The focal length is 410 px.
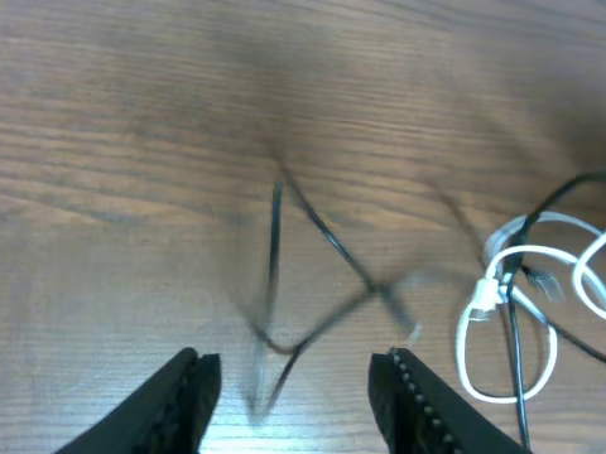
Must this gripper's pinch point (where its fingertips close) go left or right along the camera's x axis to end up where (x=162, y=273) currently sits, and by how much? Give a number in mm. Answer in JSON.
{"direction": "left", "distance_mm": 99}

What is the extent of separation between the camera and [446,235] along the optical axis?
345mm

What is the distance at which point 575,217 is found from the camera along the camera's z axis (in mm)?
376

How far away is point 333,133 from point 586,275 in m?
0.259

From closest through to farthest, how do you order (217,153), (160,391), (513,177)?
(160,391) < (217,153) < (513,177)

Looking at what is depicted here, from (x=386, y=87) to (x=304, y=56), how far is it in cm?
7.6

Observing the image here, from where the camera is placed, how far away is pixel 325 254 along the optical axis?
320mm

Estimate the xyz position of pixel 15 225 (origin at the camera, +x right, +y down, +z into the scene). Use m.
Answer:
(-0.199, -0.001, 0.278)

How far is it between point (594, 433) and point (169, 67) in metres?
0.458

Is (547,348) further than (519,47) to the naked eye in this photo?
No

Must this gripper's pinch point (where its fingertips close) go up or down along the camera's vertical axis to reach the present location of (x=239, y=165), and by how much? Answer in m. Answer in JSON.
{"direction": "up", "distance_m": 0.082}

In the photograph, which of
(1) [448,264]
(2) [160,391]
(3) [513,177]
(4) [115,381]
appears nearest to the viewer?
(2) [160,391]

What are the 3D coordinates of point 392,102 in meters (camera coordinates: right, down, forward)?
(0.077, -0.108, 0.358)

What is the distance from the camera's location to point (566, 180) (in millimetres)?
381

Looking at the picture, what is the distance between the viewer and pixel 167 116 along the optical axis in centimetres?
31.5

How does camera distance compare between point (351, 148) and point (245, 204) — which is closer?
point (245, 204)

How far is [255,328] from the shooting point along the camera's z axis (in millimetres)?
299

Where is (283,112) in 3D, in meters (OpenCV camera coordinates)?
(-0.016, -0.093, 0.335)

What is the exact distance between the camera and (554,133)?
0.389 meters

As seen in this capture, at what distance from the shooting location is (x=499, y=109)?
38.0 centimetres

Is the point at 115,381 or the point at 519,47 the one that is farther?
the point at 519,47

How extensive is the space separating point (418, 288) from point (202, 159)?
198 millimetres

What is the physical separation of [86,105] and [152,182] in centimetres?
7.7

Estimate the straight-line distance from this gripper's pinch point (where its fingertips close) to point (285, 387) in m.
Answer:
0.218

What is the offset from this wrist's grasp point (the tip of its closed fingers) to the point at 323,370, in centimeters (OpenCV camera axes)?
(1.8, 7.2, 20.9)

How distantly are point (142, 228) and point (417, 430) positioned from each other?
26.2cm

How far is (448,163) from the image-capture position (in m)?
0.359
